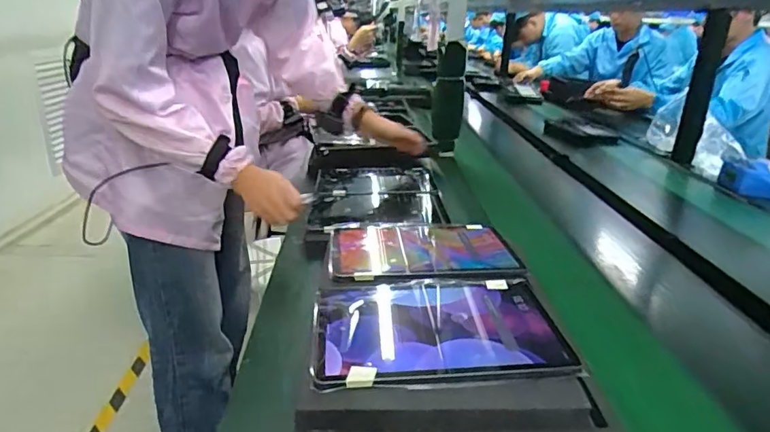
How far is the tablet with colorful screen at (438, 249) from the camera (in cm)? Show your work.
Endpoints: (328, 258), (511, 250)
True span ≈ 25.9 cm
Apparent span = sqrt((511 - 328)^2 + (258 - 250)^2) = 183 px
Focal length ≈ 510 px
Distance from the camera = focal length * true span / apparent span = 510 * 25.9 / 183 = 72.2 cm
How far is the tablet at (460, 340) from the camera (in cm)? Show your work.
Endpoints: (309, 369), (577, 355)
True span ≈ 28.7 cm
Apparent span = sqrt((577 - 309)^2 + (369 - 355)^2) = 268 px
Distance from the camera = focal length * true span / apparent span = 510 * 28.7 / 268 = 54.6 cm
